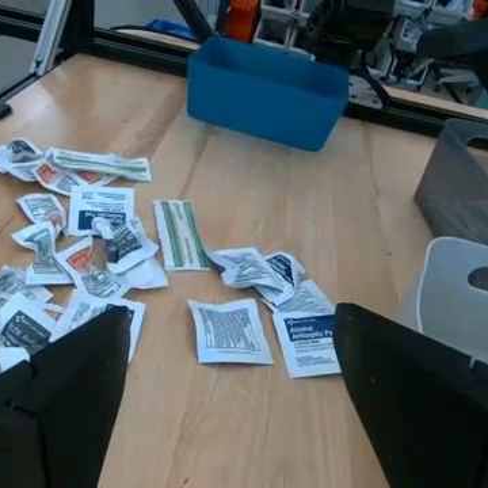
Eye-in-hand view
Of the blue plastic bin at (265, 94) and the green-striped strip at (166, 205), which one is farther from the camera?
blue plastic bin
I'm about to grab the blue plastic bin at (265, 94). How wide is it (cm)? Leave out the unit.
17.5
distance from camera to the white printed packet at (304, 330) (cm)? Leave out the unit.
29.6
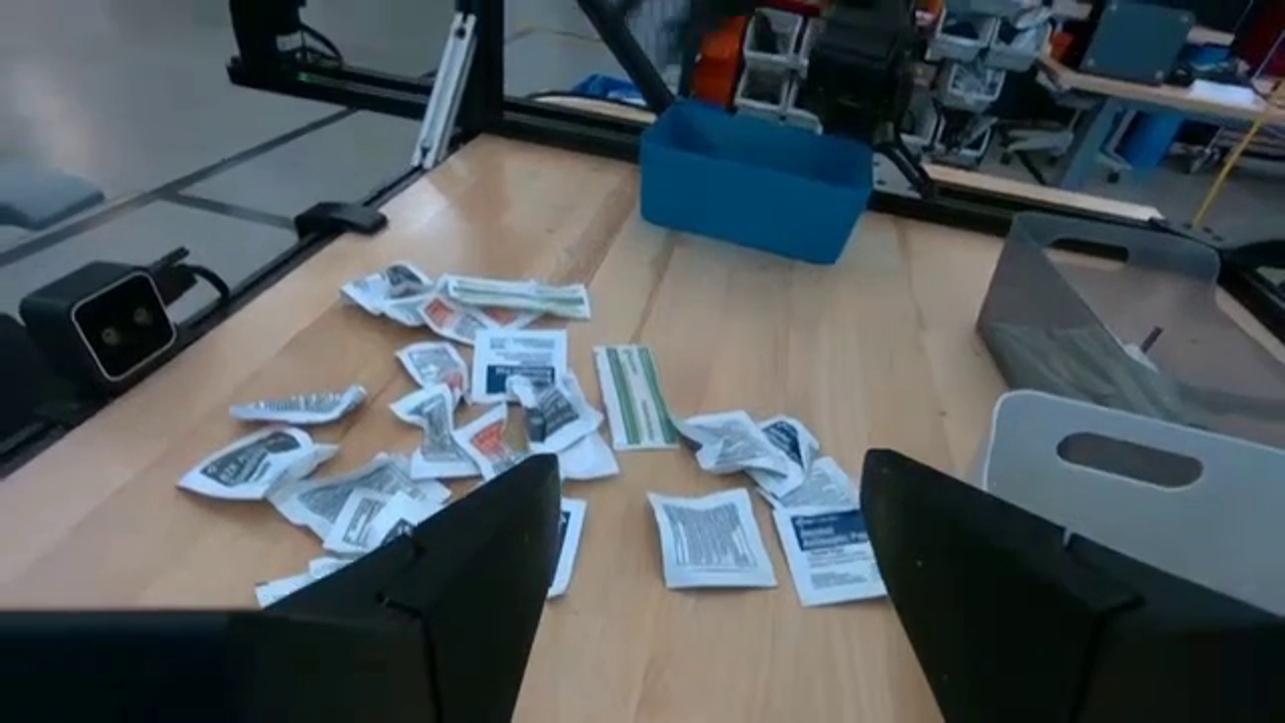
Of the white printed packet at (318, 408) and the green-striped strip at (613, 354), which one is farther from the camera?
green-striped strip
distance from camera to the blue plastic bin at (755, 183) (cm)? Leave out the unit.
49.5
